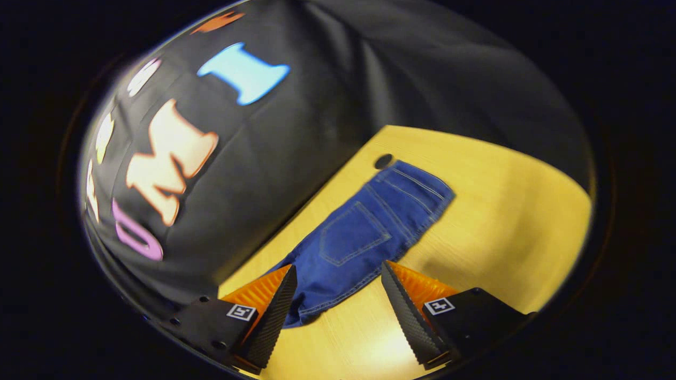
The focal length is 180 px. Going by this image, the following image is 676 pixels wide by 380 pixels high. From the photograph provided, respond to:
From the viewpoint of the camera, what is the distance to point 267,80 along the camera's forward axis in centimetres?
38.0

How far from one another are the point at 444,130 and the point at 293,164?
71.0 cm

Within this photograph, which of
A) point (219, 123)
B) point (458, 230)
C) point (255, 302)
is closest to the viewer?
point (255, 302)

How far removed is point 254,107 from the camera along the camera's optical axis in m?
0.398

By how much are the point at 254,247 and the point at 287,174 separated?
13.86 inches

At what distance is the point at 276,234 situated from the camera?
56.7cm

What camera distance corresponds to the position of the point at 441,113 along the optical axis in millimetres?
621

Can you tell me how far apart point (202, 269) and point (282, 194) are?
544mm

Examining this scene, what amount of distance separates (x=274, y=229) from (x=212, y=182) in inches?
11.47

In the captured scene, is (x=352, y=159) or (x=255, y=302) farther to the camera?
(x=352, y=159)

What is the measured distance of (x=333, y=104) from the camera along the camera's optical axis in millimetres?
477

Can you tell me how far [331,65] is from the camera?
419mm

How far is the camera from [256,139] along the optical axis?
43.8cm

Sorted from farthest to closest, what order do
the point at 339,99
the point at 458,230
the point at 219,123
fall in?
the point at 339,99, the point at 219,123, the point at 458,230

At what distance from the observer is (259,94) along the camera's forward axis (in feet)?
1.274

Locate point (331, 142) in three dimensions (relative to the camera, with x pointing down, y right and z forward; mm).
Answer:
(-171, -20, 528)

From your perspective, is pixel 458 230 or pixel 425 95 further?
pixel 425 95

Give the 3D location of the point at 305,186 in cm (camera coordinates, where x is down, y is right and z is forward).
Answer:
(-1.3, -10.6, 55.8)

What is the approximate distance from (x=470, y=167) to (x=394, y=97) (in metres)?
0.457

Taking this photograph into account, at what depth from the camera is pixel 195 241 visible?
446 mm

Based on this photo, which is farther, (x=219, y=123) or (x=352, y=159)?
(x=352, y=159)

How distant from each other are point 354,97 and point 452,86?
0.505 metres

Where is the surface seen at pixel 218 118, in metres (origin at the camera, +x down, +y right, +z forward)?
(-0.240, -0.347, 0.366)
